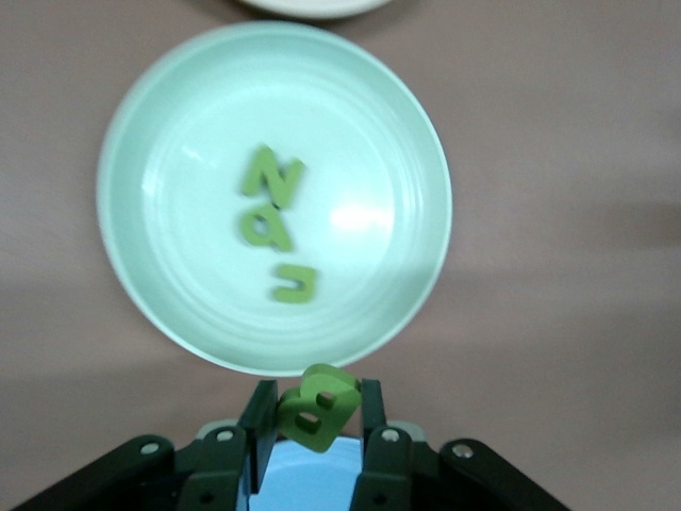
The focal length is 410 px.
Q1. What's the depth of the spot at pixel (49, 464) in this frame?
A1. 23.0 cm

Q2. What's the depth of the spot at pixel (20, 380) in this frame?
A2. 22.5 cm

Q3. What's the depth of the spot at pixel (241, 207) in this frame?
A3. 24.8 cm

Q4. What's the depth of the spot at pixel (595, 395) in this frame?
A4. 32.0 cm

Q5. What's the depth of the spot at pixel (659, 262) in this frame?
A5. 33.4 cm

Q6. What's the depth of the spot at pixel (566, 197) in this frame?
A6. 31.2 cm

